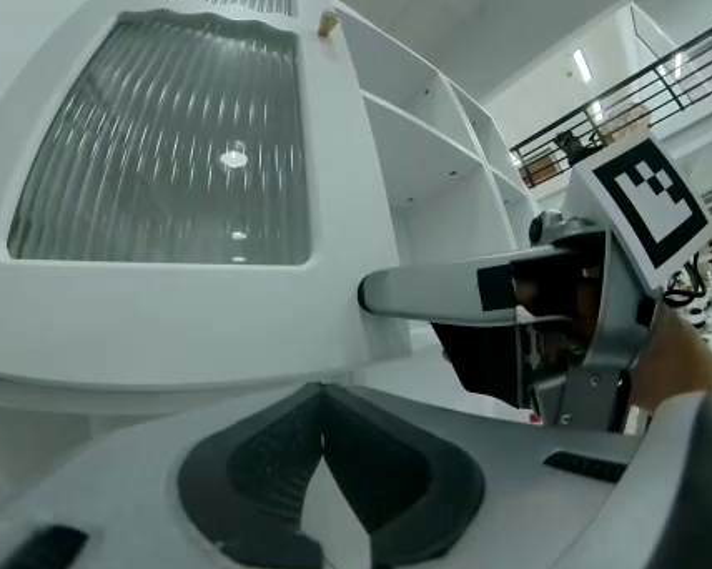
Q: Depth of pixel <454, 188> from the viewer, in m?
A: approximately 0.536 metres
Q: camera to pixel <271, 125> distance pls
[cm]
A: approximately 16.3 centimetres
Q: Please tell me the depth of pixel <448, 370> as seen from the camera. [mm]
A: approximately 635 millimetres
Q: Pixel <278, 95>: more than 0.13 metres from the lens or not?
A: yes
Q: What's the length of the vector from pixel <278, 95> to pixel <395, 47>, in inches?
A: approximately 20.4 inches
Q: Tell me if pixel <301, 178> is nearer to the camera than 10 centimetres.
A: no
